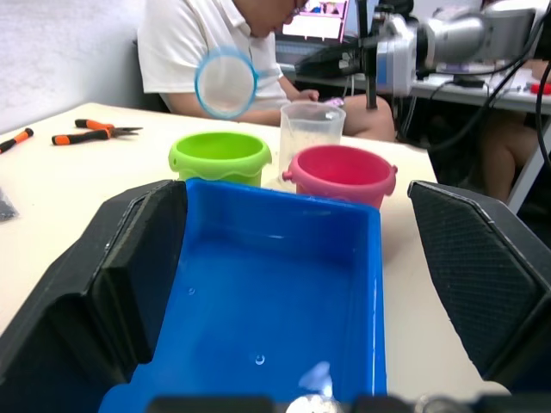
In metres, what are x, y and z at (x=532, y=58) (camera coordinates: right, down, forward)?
(0.283, -0.163, 0.360)

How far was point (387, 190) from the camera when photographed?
0.337 metres

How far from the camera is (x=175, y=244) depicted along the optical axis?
0.087m

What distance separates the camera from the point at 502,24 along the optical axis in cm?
34.3

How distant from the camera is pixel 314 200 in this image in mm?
321

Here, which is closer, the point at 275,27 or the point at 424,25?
the point at 424,25

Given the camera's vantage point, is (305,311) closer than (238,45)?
Yes

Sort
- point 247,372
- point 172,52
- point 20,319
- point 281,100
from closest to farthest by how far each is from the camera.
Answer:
point 20,319 → point 247,372 → point 172,52 → point 281,100

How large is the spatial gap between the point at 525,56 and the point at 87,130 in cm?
69.8

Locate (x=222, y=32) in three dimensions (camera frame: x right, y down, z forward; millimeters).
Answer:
(-129, -446, 849)

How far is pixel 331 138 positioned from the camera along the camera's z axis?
1.272ft

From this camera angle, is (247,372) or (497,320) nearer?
(497,320)

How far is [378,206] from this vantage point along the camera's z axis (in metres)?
0.342

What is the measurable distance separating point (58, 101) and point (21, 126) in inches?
3.89

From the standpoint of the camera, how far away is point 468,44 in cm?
35.3

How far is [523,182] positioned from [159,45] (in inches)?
50.97

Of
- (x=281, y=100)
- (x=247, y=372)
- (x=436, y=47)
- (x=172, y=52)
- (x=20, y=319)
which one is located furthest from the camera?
(x=281, y=100)

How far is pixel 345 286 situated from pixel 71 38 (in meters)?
0.782

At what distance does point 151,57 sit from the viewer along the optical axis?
786 mm

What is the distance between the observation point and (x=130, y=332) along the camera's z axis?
0.213 feet

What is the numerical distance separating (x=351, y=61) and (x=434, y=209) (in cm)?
32.9

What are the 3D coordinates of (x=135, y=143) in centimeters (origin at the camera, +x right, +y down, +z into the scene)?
(-25.1, -11.7, 61.1)

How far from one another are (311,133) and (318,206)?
0.366 feet
